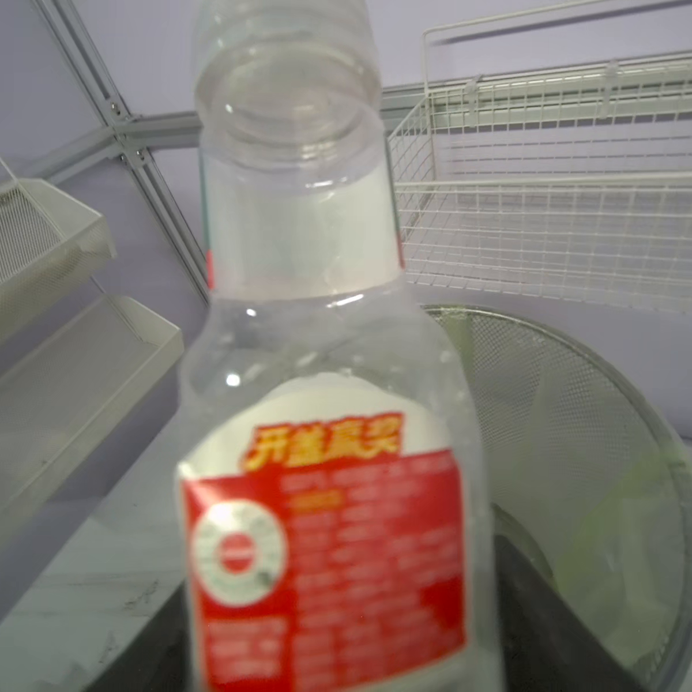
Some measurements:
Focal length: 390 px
Prompt: How far off are the gripper fingertips from the bottle at pixel (331,477)?
Response: 2.0 in

